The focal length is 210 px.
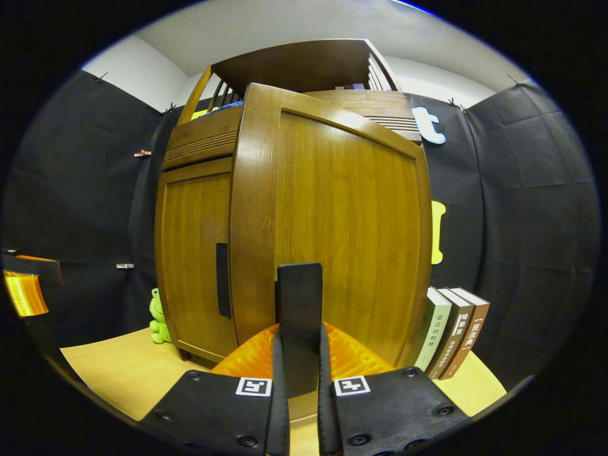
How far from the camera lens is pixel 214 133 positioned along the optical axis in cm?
37.5

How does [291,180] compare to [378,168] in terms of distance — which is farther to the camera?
[378,168]

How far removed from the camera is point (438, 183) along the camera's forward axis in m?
0.787

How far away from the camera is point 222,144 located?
36.5 cm

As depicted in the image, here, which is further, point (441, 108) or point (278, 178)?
point (441, 108)

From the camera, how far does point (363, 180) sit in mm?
204

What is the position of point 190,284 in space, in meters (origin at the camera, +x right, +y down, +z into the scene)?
(-0.243, 0.137, 0.372)

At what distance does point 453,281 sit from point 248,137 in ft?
3.535

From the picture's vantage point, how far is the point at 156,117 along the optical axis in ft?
3.003

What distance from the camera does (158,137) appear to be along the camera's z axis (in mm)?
920

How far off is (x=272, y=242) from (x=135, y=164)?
124.2cm

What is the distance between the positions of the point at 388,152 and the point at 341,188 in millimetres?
103

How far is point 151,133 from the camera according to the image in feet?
2.956

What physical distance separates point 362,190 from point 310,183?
2.51 inches

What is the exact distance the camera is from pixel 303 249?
0.167 meters

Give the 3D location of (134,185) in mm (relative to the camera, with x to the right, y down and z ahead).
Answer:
(-960, -281, 834)

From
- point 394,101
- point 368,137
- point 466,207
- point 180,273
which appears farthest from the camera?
point 466,207

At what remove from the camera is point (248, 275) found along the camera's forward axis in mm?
136

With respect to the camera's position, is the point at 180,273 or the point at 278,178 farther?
the point at 180,273

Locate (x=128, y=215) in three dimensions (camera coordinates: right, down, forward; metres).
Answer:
(-0.955, -0.089, 0.797)

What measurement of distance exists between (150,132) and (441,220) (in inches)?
69.71

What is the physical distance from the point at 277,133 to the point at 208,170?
0.913 feet

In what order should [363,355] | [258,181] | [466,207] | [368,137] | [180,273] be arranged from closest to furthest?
[363,355], [258,181], [368,137], [180,273], [466,207]
